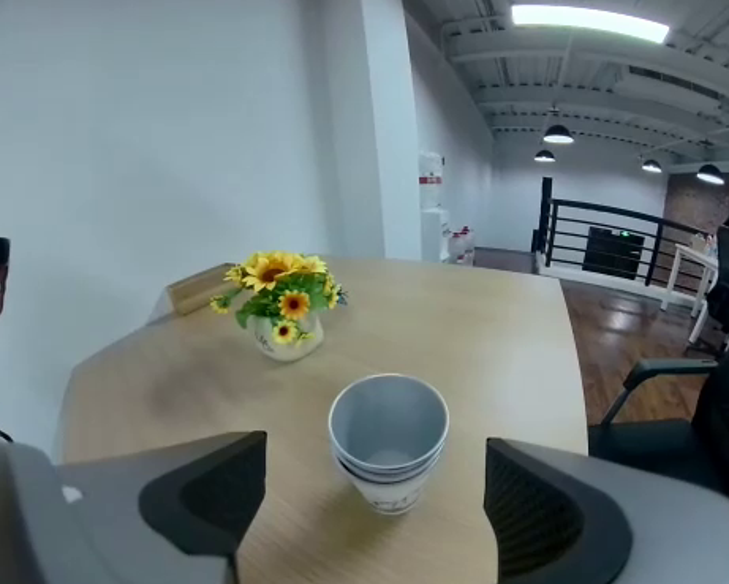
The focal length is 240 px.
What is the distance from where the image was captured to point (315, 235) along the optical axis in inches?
44.65

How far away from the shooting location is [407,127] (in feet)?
3.949

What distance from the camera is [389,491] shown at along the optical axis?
0.111 metres

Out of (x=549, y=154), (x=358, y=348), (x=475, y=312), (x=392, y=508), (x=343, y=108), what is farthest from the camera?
(x=549, y=154)

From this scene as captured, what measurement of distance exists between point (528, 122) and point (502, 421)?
4744 millimetres

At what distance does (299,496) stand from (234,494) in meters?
0.166

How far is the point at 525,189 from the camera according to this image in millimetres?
3563

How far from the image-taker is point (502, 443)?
2.52 inches

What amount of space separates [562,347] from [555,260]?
3.282 metres

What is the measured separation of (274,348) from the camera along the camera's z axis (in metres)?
0.348

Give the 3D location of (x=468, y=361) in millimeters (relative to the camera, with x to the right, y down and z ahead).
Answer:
(151, 98, 316)

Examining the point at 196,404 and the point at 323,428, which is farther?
the point at 196,404

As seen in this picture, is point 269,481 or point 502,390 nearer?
point 269,481

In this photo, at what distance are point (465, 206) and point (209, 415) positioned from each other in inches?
131.80

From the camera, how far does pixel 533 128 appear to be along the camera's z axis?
3.050 metres

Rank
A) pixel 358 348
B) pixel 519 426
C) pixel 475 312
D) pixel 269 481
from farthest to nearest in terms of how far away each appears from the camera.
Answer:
pixel 475 312, pixel 358 348, pixel 519 426, pixel 269 481

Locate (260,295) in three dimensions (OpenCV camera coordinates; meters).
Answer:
(-0.137, 0.002, 0.301)

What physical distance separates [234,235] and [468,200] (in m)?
3.050

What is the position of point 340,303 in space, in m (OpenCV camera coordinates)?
(-0.054, 0.024, 0.536)

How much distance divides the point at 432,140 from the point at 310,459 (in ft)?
8.240

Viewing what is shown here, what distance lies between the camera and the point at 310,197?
1.071m

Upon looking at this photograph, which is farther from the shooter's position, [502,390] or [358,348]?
[358,348]

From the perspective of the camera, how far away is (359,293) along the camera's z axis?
58.1cm
